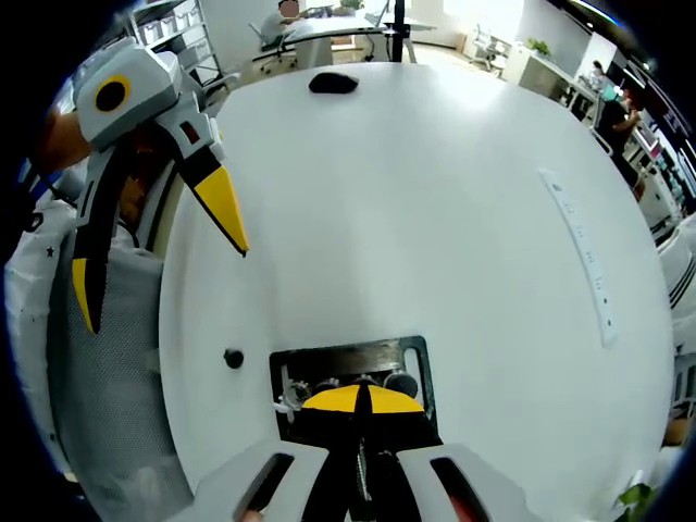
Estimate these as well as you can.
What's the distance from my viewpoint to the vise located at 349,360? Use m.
Approximately 0.148 m.
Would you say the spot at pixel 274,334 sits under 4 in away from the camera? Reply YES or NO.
NO.
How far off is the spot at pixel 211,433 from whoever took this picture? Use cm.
Approximately 16.2 cm.
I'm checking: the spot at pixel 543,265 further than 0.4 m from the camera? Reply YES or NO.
NO.
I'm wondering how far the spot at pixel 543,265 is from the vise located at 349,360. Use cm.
Approximately 24.9 cm.
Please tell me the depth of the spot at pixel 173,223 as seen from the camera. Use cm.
Approximately 24.5 cm.
